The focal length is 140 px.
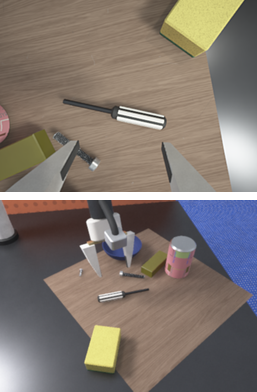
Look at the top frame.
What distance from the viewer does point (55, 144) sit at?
8.78 inches

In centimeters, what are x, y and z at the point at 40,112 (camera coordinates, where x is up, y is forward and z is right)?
(-2.6, 22.2, -13.5)

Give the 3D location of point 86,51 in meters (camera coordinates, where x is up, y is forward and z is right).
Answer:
(0.066, 0.215, -0.063)

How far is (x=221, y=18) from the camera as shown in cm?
16.4

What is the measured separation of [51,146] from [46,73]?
0.111 meters

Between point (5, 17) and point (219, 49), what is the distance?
12.50 inches

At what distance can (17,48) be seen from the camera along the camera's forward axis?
0.220 metres

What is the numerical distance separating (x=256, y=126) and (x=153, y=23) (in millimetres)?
217

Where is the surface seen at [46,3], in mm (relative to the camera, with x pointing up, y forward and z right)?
(135, 215, -120)

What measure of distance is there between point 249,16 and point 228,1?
0.070 meters

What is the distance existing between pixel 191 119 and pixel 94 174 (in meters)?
0.173

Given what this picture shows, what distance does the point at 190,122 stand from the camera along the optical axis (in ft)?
0.692

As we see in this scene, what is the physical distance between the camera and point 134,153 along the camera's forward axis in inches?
8.55

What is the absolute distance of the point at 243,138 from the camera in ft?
0.683

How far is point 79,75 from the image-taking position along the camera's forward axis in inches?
8.53

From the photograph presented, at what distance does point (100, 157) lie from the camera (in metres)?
0.220

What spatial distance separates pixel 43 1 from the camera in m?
0.215

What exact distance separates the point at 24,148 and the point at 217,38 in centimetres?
31.2
